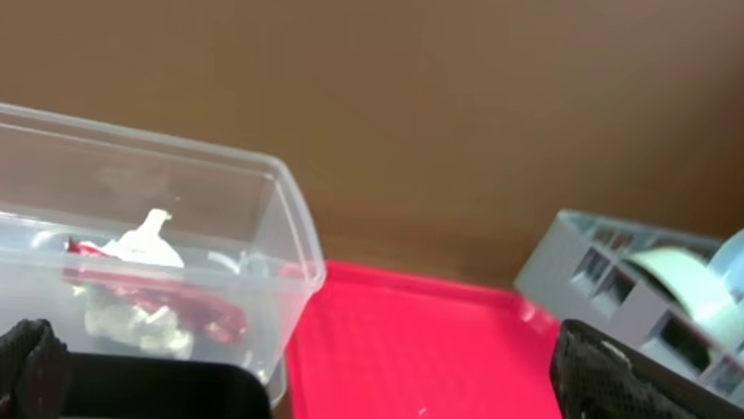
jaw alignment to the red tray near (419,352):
9.2 centimeters right, 25.7 centimeters down.
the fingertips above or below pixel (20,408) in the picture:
Above.
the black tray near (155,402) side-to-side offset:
9.1 centimeters left.
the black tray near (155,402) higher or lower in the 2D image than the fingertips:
Lower.
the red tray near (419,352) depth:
42.8 centimeters.
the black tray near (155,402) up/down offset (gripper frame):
18.2 centimeters down.
